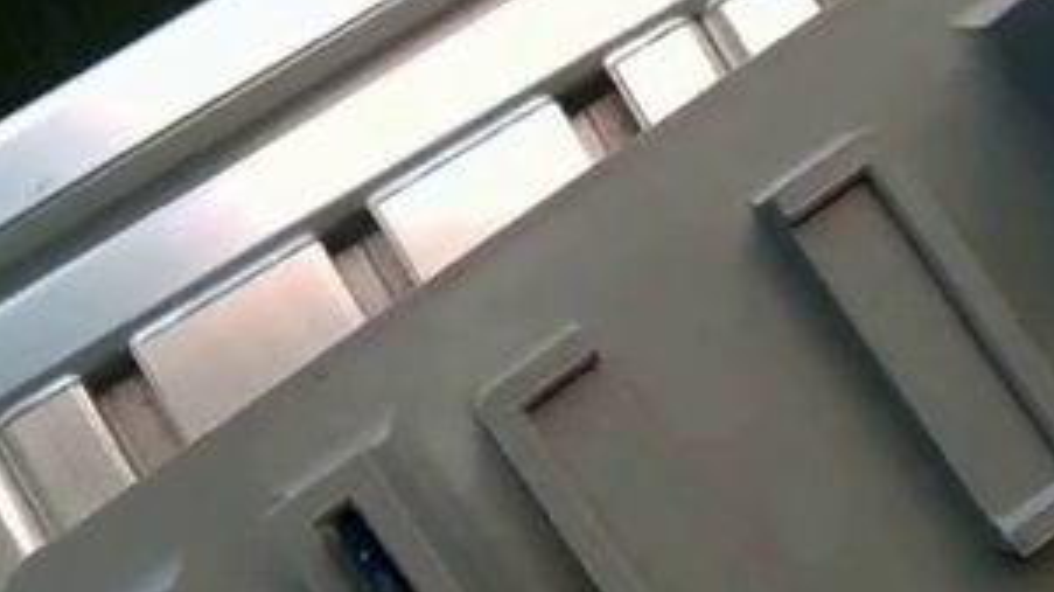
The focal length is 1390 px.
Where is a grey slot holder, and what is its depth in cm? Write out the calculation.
Pixel: (891, 264)
Endpoints: (886, 381), (1000, 299)
Apparent size = sqrt((1000 - 886)^2 + (381 - 299)^2) = 140 px
Actual size ≈ 1.8 cm
Distance = focal length * actual size / apparent size = 1390 * 1.8 / 140 = 17.9 cm
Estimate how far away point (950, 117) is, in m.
0.194
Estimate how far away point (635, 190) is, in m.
0.194
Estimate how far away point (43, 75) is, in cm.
99.3
